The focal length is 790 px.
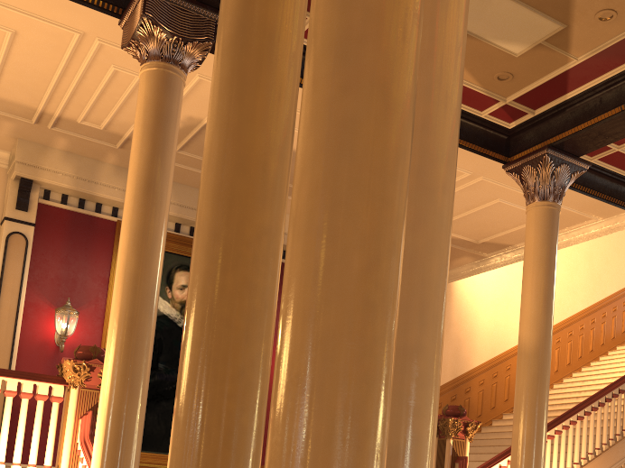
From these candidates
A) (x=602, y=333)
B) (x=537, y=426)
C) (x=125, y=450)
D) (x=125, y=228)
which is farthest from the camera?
(x=602, y=333)

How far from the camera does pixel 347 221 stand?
2248 mm

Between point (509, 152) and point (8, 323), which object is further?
point (8, 323)

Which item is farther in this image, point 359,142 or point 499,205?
point 499,205

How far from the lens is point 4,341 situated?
10024 mm

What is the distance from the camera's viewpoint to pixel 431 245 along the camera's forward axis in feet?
11.3

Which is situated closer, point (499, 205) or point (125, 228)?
point (125, 228)

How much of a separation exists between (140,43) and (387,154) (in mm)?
4803

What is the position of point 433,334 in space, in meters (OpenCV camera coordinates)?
(0.52, 0.42, 3.33)

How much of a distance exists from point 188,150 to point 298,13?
7.19 metres

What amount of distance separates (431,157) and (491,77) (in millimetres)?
4708

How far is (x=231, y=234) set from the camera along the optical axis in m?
3.00

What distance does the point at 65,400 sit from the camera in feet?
23.0

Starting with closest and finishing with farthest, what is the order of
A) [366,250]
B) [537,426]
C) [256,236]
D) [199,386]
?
[366,250] → [199,386] → [256,236] → [537,426]

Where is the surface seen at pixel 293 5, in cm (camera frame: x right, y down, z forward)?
(-8, -87, 336)

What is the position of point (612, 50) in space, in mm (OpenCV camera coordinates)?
(2623, -1575, 7379)

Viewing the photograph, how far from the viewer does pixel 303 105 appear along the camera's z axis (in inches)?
98.0

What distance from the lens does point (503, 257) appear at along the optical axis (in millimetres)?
13100

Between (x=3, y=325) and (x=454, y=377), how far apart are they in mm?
7685

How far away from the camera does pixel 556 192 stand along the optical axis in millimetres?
8570

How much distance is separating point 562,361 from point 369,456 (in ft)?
46.6

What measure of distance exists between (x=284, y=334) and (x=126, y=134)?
832cm

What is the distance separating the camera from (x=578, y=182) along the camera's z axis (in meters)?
9.46
